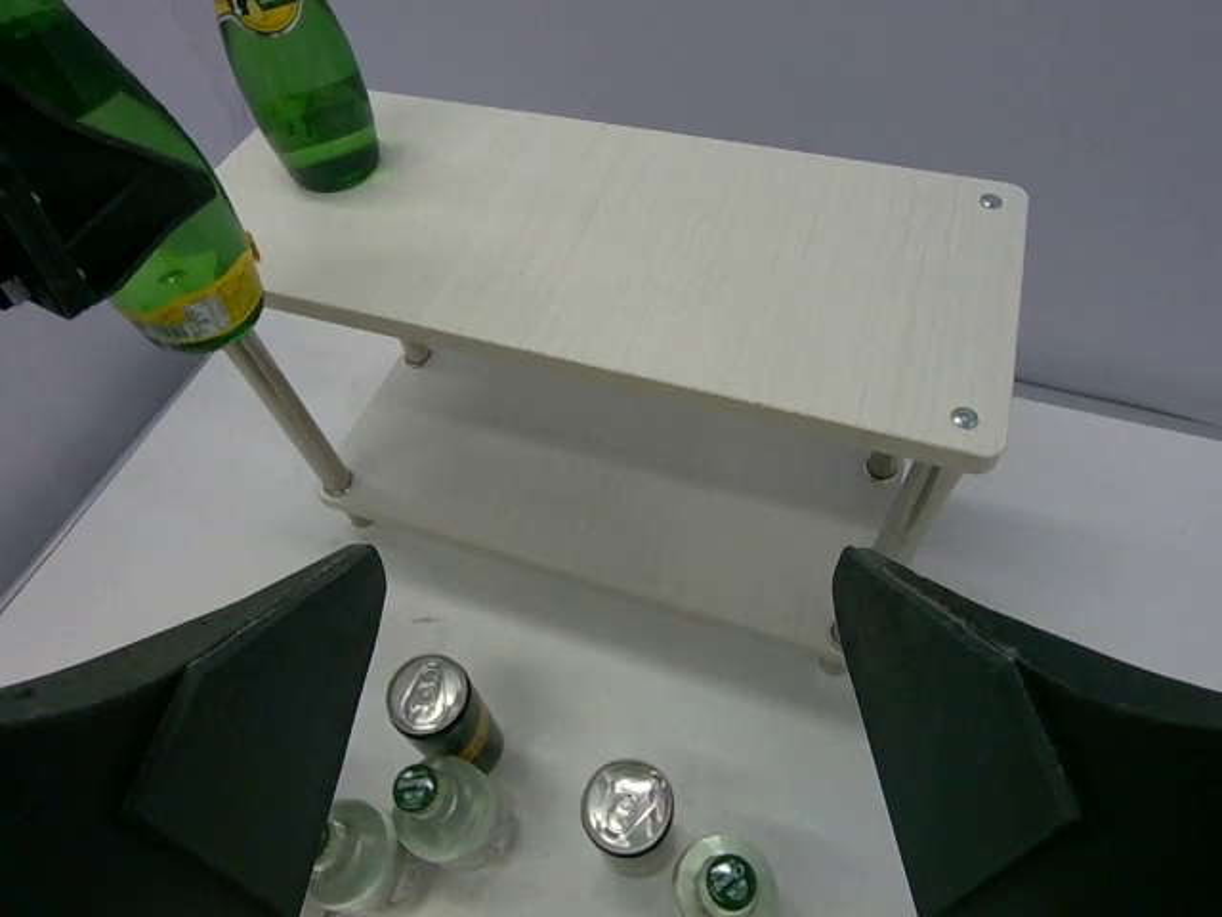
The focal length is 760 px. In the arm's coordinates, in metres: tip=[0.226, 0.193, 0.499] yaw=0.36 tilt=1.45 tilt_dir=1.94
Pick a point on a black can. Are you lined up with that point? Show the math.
Black can: pixel (434, 705)
Going straight down, the gripper lands at: (654, 830)
Gap right in the picture ≈ -0.140 m
Gap up in the picture ≈ 0.075 m
Picture right, in the arm's axes = (cos(yaw), sin(yaw)) = (cos(0.36), sin(0.36)) = (0.936, 0.352)
Picture up, in the arm's axes = (-sin(yaw), cos(yaw)) = (-0.352, 0.936)
Move = gap right × picture right + gap up × picture up = -0.140 × (0.936, 0.352) + 0.075 × (-0.352, 0.936) = (-0.157, 0.021) m
Goal = tip + move = (0.226, 0.193) + (-0.157, 0.021) = (0.069, 0.214) m
Length of the move = √((-0.157)² + 0.021²) = 0.158 m
Lined up (within 0.02 m)? 0.158 ≥ 0.02, so no
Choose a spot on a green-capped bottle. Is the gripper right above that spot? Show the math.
Green-capped bottle: pixel (287, 46)
Going straight down, the gripper lands at: (654, 830)
Gap right in the picture ≈ -0.171 m
Gap up in the picture ≈ 0.328 m
Picture right, in the arm's axes = (cos(yaw), sin(yaw)) = (cos(0.36), sin(0.36)) = (0.936, 0.352)
Picture up, in the arm's axes = (-sin(yaw), cos(yaw)) = (-0.352, 0.936)
Move = gap right × picture right + gap up × picture up = -0.171 × (0.936, 0.352) + 0.328 × (-0.352, 0.936) = (-0.276, 0.247) m
Goal = tip + move = (0.226, 0.193) + (-0.276, 0.247) = (-0.050, 0.440) m
Length of the move = √((-0.276)² + 0.247²) = 0.370 m
Lined up (within 0.02 m)? 0.370 ≥ 0.02, so no
